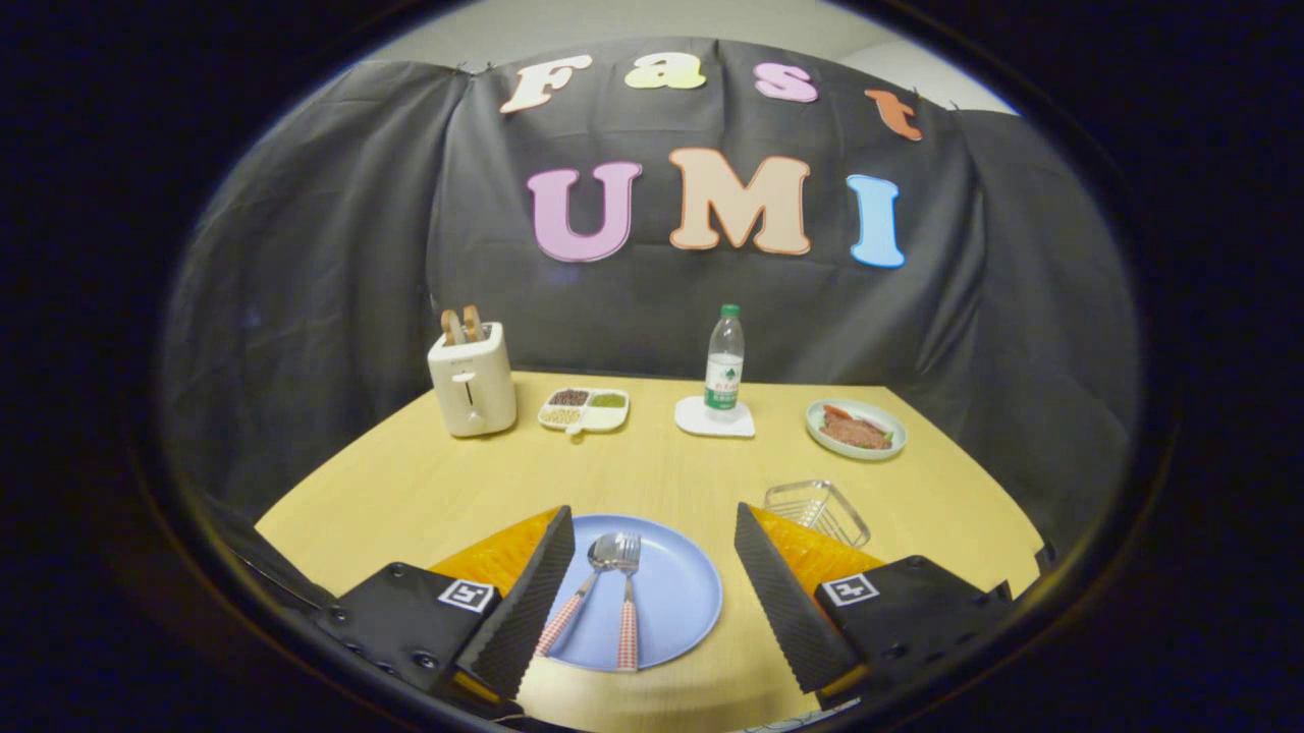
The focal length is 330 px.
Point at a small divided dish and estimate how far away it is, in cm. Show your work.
Position in the image: (582, 408)
Edges: (539, 411), (628, 411)
Apparent size = 628 - 539 = 89 px
True size ≈ 16.0 cm
Depth = focal length × true size / apparent size = 330 × 16.0 / 89 = 59.3 cm
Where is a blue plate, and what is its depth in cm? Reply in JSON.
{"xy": [676, 578], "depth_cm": 26.4}
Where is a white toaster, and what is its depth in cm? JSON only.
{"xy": [469, 364], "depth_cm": 44.8}
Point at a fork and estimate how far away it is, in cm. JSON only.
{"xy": [632, 541], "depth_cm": 30.7}
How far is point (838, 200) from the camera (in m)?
0.669
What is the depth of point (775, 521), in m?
0.121
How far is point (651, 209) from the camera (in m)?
0.720
